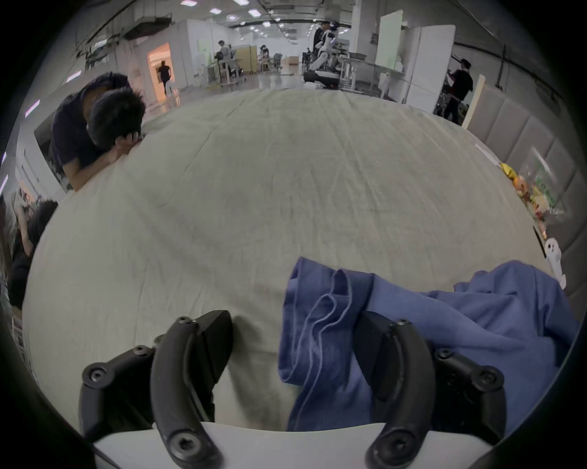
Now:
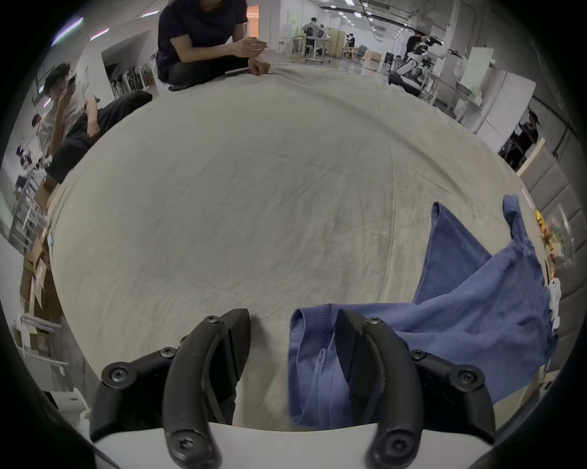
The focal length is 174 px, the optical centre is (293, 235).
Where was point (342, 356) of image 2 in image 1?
on the gripper
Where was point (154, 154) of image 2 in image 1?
out of view
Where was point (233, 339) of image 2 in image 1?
on the gripper
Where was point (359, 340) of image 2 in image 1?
on the gripper
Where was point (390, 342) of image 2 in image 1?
on the gripper
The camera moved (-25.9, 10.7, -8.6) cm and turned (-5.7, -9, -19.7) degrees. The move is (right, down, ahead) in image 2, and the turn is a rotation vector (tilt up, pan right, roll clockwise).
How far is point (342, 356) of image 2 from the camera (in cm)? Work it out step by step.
Same point in image 1: it moves with the camera, so can't triangulate
Depth ~ 9.0 cm
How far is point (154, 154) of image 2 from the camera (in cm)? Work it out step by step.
Same point in image 1: out of view, so can't triangulate
Depth ~ 19.3 cm
